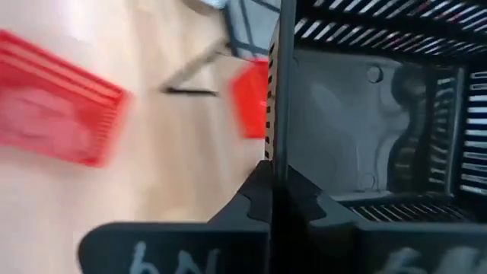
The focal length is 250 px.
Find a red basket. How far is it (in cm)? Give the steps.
Pixel: (63, 106)
Opposite edges: (32, 150), (65, 62)
Span in pixels = sqrt((65 - 32)^2 + (150 - 62)^2) = 94 px
Real span ≈ 12.8 cm
Depth = focal length * real span / span in pixels = 250 * 12.8 / 94 = 34.0 cm
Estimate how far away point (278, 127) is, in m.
0.090
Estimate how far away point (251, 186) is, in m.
0.081
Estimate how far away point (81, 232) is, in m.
0.321
